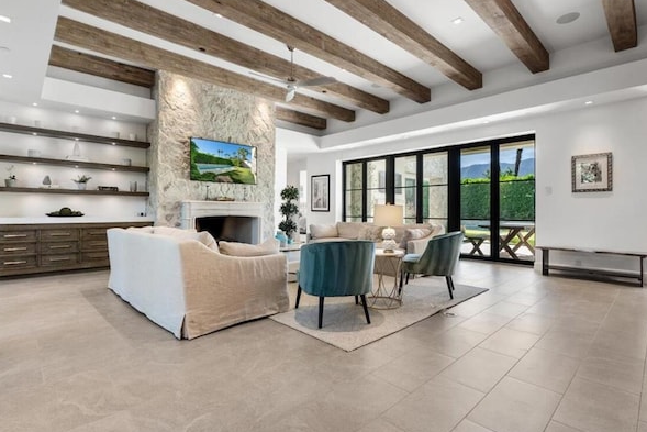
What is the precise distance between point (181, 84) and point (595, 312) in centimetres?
712

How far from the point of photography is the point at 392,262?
5.32 m

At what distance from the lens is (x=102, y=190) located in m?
6.23

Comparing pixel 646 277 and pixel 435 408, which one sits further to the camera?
pixel 646 277

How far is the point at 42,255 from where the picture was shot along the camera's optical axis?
5.51m

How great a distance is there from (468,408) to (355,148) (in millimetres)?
8280

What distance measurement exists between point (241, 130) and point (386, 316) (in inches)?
208

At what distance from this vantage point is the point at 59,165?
6.03m

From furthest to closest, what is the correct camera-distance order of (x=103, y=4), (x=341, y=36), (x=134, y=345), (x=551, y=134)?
(x=551, y=134), (x=341, y=36), (x=103, y=4), (x=134, y=345)

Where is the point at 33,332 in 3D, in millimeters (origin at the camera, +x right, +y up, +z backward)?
(-2594, -1042, -3096)

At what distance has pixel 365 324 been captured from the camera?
3.25m

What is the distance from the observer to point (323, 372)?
7.65 feet

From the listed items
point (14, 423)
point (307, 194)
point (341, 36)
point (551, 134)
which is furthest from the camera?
point (307, 194)

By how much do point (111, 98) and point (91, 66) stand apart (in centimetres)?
58

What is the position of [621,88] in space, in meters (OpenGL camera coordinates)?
(4.27, 1.83, -4.89)

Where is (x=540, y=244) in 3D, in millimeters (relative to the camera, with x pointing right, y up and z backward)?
(3990, -523, -6288)

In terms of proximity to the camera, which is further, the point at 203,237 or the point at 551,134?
the point at 551,134

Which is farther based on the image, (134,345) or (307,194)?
(307,194)

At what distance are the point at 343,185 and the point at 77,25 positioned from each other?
281 inches

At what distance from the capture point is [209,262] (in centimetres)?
303

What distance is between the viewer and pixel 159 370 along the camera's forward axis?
2360 mm

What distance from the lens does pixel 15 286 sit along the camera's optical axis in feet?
16.1

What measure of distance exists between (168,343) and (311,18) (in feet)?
13.9
